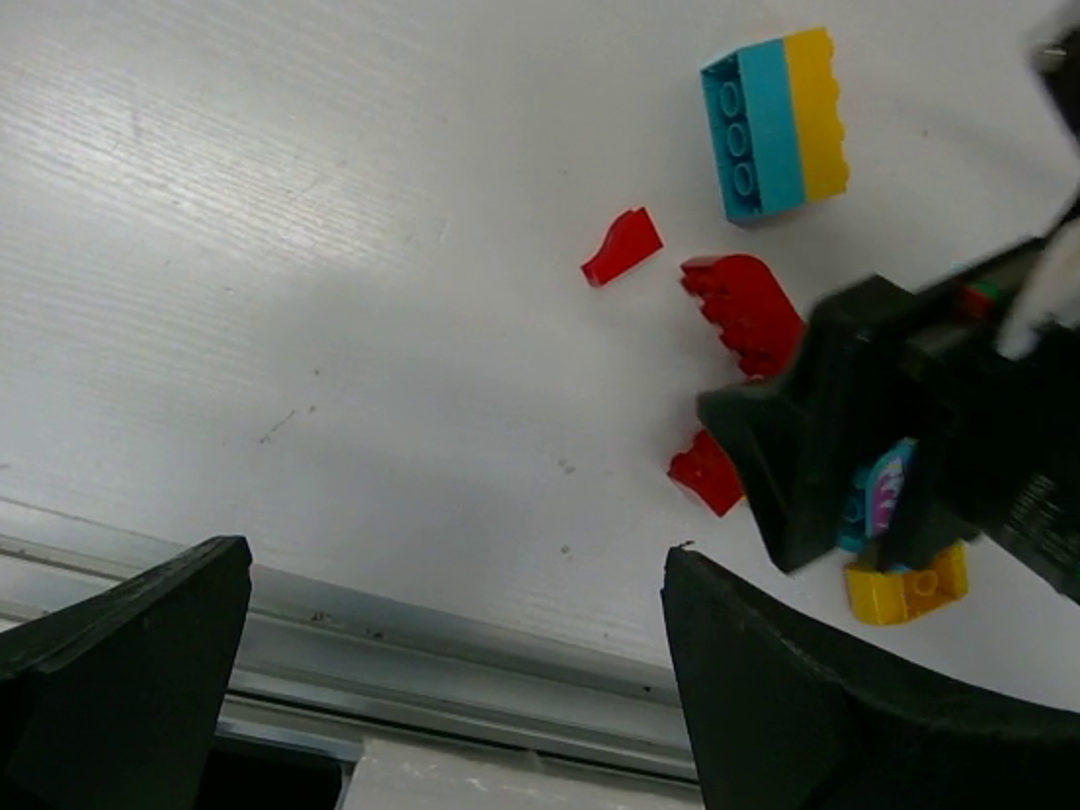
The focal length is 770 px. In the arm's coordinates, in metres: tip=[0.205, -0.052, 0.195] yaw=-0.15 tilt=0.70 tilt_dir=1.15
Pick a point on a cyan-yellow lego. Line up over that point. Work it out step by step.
Cyan-yellow lego: pixel (770, 96)
Going straight down, the gripper lands at: (374, 421)
Error right in the image: about 0.153 m
Error up in the image: about 0.130 m
Image right, in the arm's axes = (cos(yaw), sin(yaw)) = (cos(-0.15), sin(-0.15)) = (0.989, -0.149)
Image up, in the arm's axes = (-sin(yaw), cos(yaw)) = (0.149, 0.989)
Move = error right * image right + error up * image up = 0.153 * (0.989, -0.149) + 0.130 * (0.149, 0.989) = (0.171, 0.106) m
Goal = tip + move = (0.205, -0.052) + (0.171, 0.106) = (0.376, 0.054) m
Distance to move = sqrt(0.171^2 + 0.106^2) = 0.201 m
Lined up before the move (within 0.02 m)? 0.201 >= 0.02, so no
